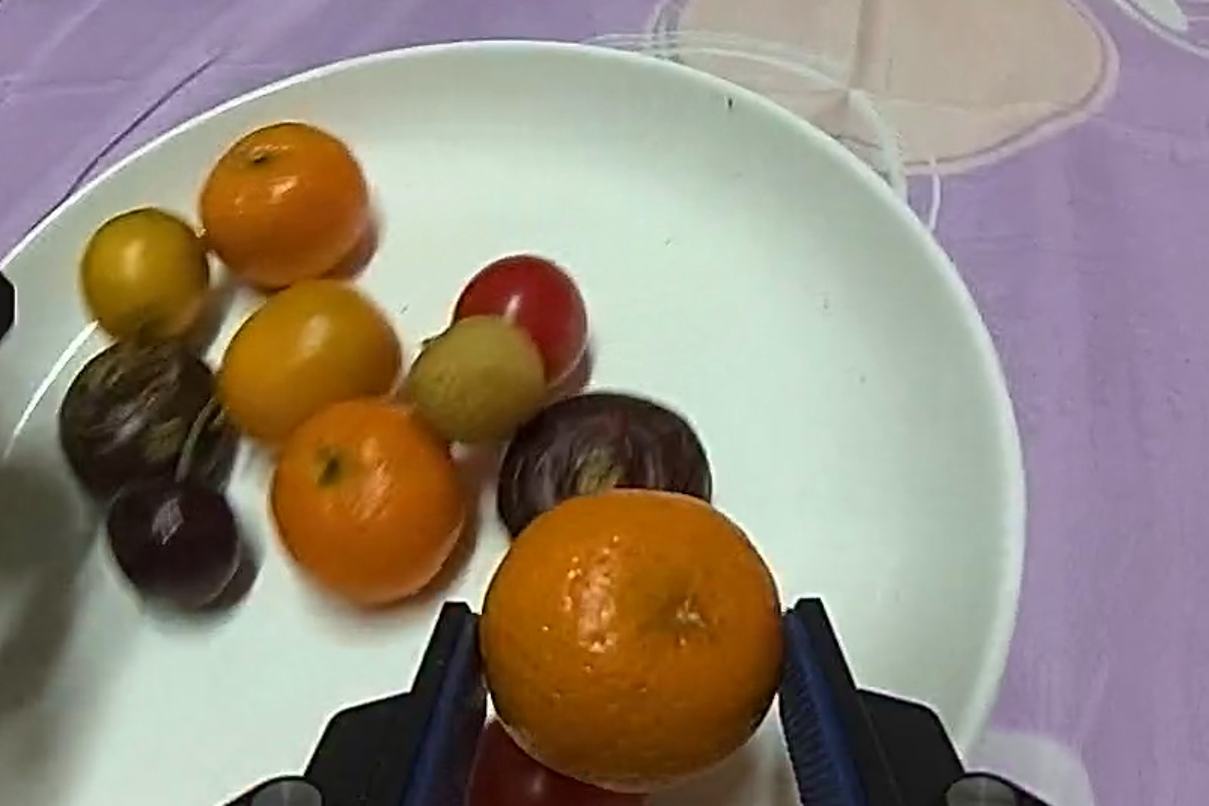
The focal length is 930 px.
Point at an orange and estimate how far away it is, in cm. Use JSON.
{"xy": [631, 630], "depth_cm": 10.6}
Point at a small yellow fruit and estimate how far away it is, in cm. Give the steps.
Pixel: (481, 384)
Edges: (428, 424), (526, 336)
Size in pixels = sqrt((526 - 428)^2 + (424 - 336)^2) = 132 px
Real size ≈ 2.4 cm
Depth = focal length * real size / size in pixels = 930 * 2.4 / 132 = 16.9 cm
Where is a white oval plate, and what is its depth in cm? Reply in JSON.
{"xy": [765, 290], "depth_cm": 21.1}
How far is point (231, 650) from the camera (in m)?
0.174
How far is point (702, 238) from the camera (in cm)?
22.3
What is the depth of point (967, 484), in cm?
15.8
